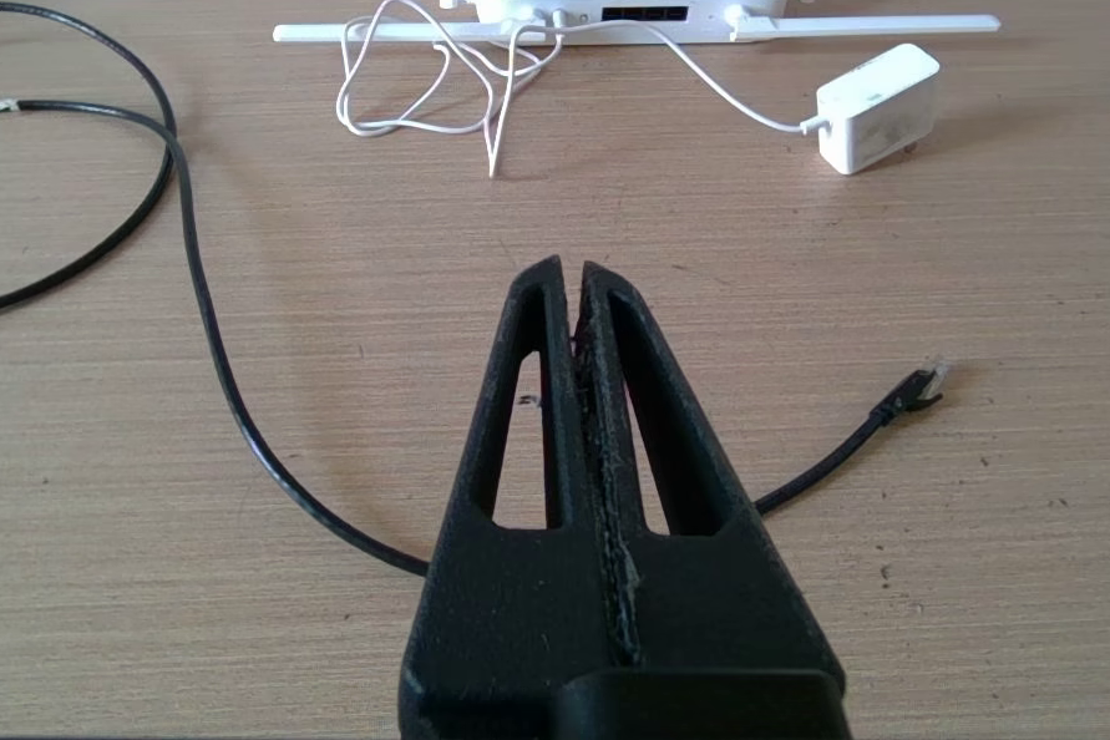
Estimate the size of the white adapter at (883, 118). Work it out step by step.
True size ≈ 5.3 cm
Opposite edges: (856, 67), (901, 150)
Apparent size = √((901 - 856)² + (150 - 67)²) = 94 px
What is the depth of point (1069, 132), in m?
0.45
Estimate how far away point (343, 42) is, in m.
0.52
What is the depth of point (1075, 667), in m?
0.27
